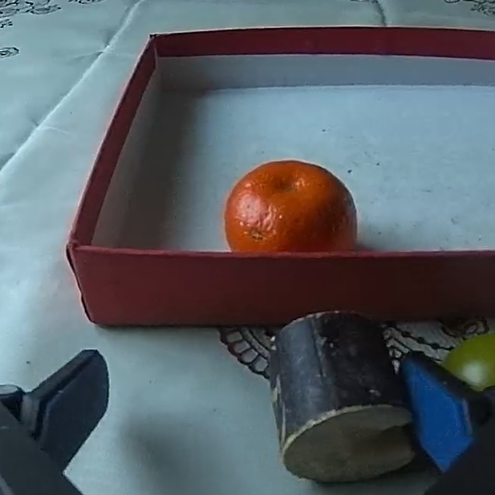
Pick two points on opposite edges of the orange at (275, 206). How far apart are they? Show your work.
True size: about 4.3 cm
Edges: (224, 207), (353, 205)
Apparent size = sqrt((353 - 224)^2 + (207 - 205)^2) = 129 px
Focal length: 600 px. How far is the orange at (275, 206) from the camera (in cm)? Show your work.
Depth = focal length * true size / apparent size = 600 * 4.3 / 129 = 20.0 cm
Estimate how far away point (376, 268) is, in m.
0.174
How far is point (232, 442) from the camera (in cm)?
16.0
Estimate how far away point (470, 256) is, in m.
0.170
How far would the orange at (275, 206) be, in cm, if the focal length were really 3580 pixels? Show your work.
Depth = focal length * true size / apparent size = 3580 * 4.3 / 129 = 119.3 cm
